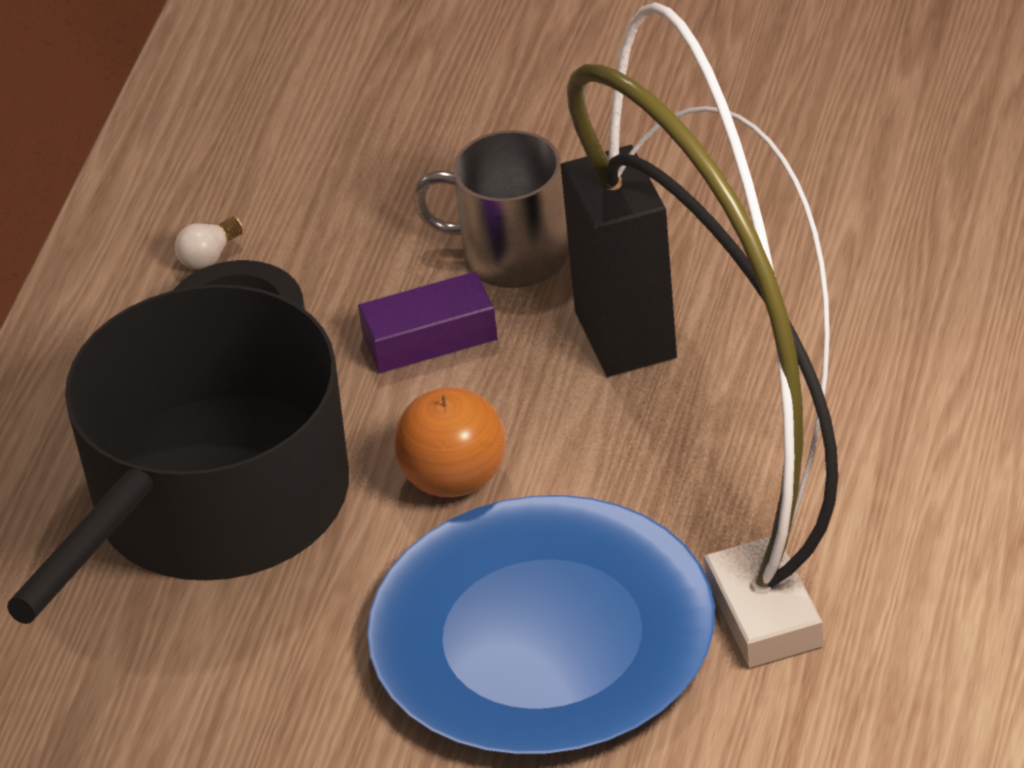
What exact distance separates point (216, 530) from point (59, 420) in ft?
0.77

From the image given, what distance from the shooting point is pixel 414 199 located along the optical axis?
9.840 feet

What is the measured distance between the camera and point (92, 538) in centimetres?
266.0

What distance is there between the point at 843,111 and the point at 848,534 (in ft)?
1.57

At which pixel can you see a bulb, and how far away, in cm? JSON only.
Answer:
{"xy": [205, 242], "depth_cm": 301.8}

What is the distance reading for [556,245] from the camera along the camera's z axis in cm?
298.7

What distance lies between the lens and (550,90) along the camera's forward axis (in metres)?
3.17

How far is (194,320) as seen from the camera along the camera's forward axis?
2.88 metres

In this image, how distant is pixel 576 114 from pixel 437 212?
1.119 feet

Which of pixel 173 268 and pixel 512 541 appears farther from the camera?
pixel 173 268

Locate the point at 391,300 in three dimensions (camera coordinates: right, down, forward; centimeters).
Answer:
(-9.3, -6.5, 294.4)

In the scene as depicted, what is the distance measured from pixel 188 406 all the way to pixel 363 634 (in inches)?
11.10

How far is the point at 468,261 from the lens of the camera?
9.864 ft

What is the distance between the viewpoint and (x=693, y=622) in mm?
2705

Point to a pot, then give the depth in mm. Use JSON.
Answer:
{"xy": [195, 414], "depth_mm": 2917}

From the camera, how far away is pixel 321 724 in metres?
2.69

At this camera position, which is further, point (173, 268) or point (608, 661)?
point (173, 268)

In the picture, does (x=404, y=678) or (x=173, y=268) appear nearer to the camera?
(x=404, y=678)

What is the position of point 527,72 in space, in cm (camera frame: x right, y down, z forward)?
(1.3, -26.2, 318.6)
